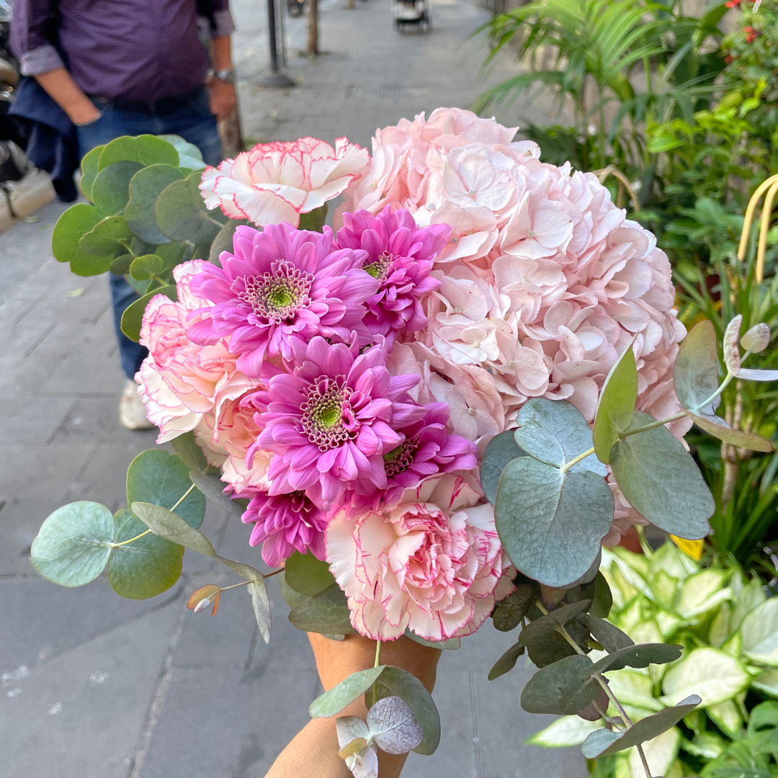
* **the white sneaker/the blue jeans farther from lens:** the white sneaker
